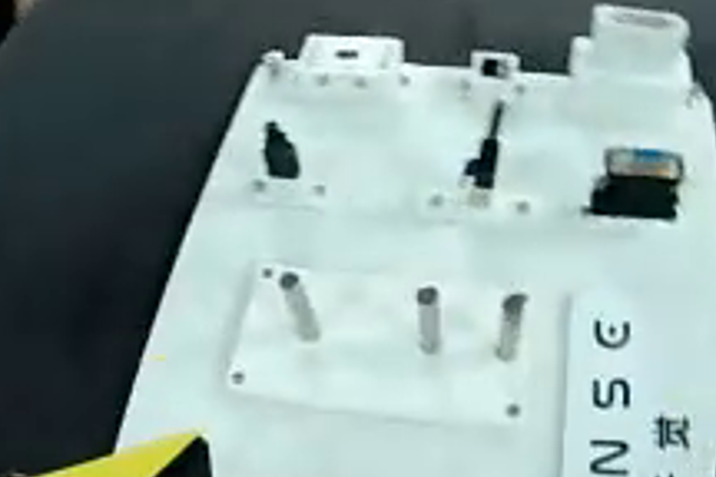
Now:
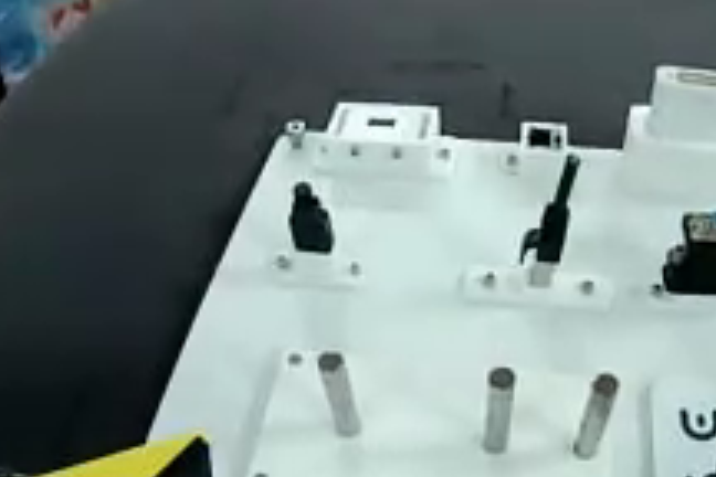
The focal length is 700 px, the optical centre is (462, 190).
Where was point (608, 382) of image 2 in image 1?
[519, 301]
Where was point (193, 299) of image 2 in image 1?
[181, 221]
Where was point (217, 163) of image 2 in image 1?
[202, 89]
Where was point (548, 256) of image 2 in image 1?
[484, 183]
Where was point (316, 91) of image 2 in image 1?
[299, 13]
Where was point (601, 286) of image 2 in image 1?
[535, 206]
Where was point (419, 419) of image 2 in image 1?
[369, 324]
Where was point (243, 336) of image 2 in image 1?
[225, 250]
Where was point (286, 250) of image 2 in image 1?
[261, 175]
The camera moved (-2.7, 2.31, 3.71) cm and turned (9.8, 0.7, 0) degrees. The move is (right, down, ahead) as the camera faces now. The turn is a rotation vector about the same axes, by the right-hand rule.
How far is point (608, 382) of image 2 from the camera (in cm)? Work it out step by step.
Match in image 1: (519, 301)
Lens distortion: too large to triangulate
Depth by eye ≈ 19.5 cm
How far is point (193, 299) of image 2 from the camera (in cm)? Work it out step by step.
Match in image 1: (181, 221)
Lens distortion: too large to triangulate
Depth by eye ≈ 28.4 cm
